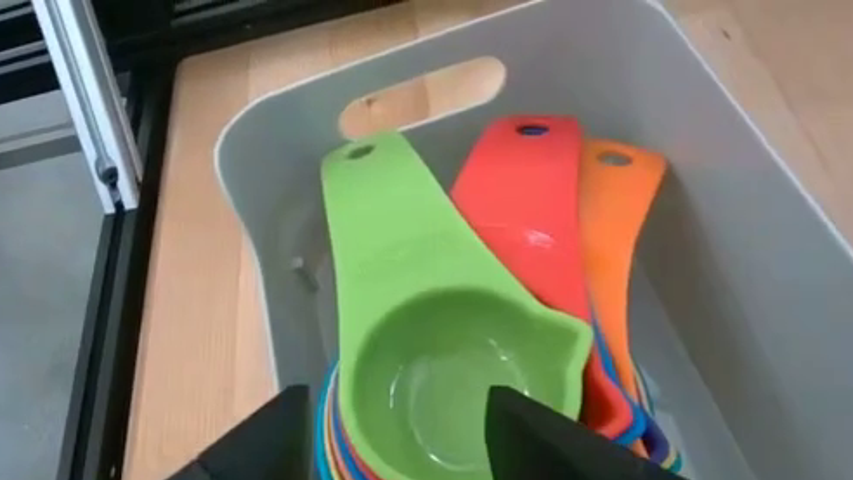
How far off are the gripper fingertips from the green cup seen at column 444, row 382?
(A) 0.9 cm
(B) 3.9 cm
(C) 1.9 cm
(C)
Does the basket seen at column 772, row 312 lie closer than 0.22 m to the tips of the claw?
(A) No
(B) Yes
(B)
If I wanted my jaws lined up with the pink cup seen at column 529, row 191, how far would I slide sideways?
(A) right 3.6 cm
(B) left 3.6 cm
(A)
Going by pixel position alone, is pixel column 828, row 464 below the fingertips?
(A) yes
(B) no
(A)
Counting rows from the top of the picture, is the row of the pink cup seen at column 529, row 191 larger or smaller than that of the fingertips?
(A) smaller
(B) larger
(A)
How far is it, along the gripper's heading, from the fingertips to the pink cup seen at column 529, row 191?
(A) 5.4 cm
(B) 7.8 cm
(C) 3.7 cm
(A)
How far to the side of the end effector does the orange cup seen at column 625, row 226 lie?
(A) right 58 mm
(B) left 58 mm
(A)
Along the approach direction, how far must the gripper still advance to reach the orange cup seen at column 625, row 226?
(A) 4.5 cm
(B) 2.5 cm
(A)
